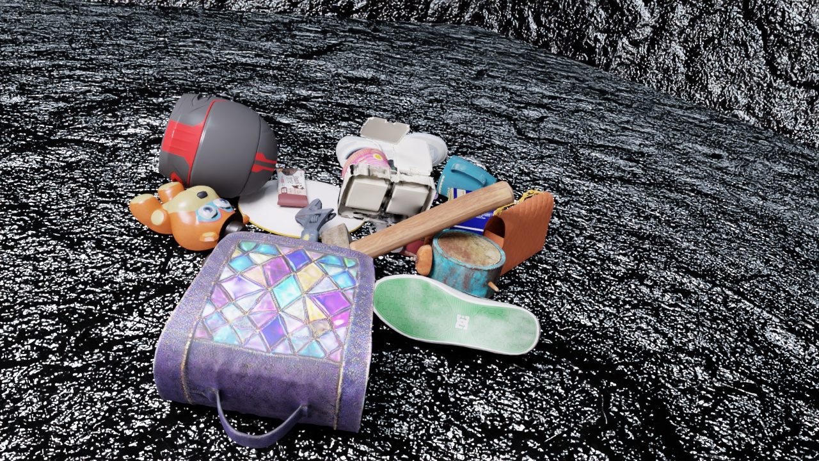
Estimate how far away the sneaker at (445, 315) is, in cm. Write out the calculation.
Edge pixels: (373, 293), (536, 344)
Real size parallel to the image plane ≈ 23.1 cm
Size in the image = √((536 − 373)² + (344 − 293)²) = 171 px
Focal length ≈ 590 px
Depth = focal length × real size ÷ size in the image = 590 × 23.1 ÷ 171 = 79.7 cm
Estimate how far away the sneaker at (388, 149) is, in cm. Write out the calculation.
Edge pixels: (335, 149), (447, 150)
Real size parallel to the image plane ≈ 23.9 cm
Size in the image = √((447 − 335)² + (150 − 149)²) = 112 px
Depth = focal length × real size ÷ size in the image = 590 × 23.9 ÷ 112 = 125.9 cm
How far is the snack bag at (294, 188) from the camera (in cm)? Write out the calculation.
Edge pixels: (291, 168), (291, 207)
Real size parallel to the image plane ≈ 7.1 cm
Size in the image = 207 − 168 = 39 px
Depth = focal length × real size ÷ size in the image = 590 × 7.1 ÷ 39 = 107.4 cm
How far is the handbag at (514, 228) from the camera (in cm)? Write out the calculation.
Edge pixels: (483, 235), (554, 203)
Real size parallel to the image plane ≈ 13.3 cm
Size in the image = √((554 − 483)² + (235 − 203)²) = 78 px
Depth = focal length × real size ÷ size in the image = 590 × 13.3 ÷ 78 = 100.6 cm
